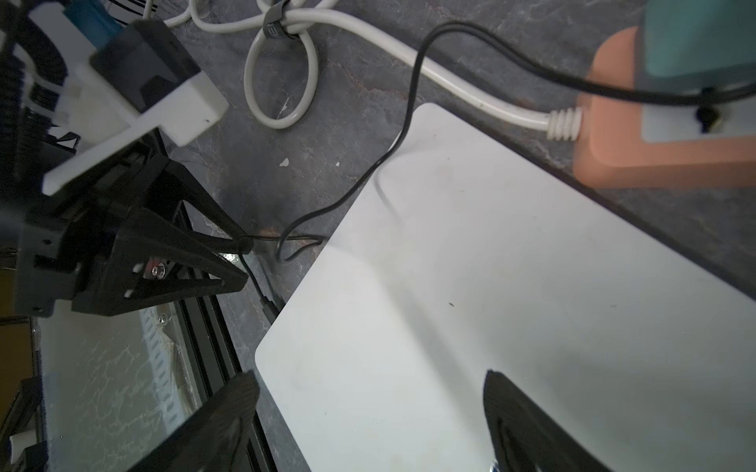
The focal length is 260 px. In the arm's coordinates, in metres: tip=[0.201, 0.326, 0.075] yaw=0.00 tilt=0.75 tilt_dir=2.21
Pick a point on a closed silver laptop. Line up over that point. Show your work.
Closed silver laptop: pixel (490, 306)
Spot straight below the gripper: (420, 348)
Gap right in the image ≈ 0.035 m
Gap up in the image ≈ 0.023 m
Image right, in the arm's axes = (cos(yaw), sin(yaw)) = (cos(0.00), sin(0.00)) = (1.000, 0.000)
Image up, in the arm's axes = (-sin(yaw), cos(yaw)) = (0.000, 1.000)
Move = gap right * image right + gap up * image up = 0.035 * (1.000, 0.000) + 0.023 * (0.000, 1.000) = (0.035, 0.023) m
Target = tip + move = (0.201, 0.326) + (0.035, 0.023) = (0.236, 0.349) m
Distance to move = sqrt(0.035^2 + 0.023^2) = 0.042 m
Lined up before moving (within 0.02 m)? 0.042 >= 0.02, so no
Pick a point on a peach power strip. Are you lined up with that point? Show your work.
Peach power strip: pixel (655, 163)
Spot straight below the gripper: (420, 348)
Gap right in the image ≈ 0.091 m
Gap up in the image ≈ 0.074 m
Image right, in the arm's axes = (cos(yaw), sin(yaw)) = (cos(0.00), sin(0.00)) = (1.000, 0.000)
Image up, in the arm's axes = (-sin(yaw), cos(yaw)) = (0.000, 1.000)
Move = gap right * image right + gap up * image up = 0.091 * (1.000, 0.000) + 0.074 * (0.000, 1.000) = (0.091, 0.074) m
Target = tip + move = (0.201, 0.326) + (0.091, 0.074) = (0.292, 0.400) m
Distance to move = sqrt(0.091^2 + 0.074^2) = 0.117 m
Lined up (within 0.02 m)? 0.117 >= 0.02, so no
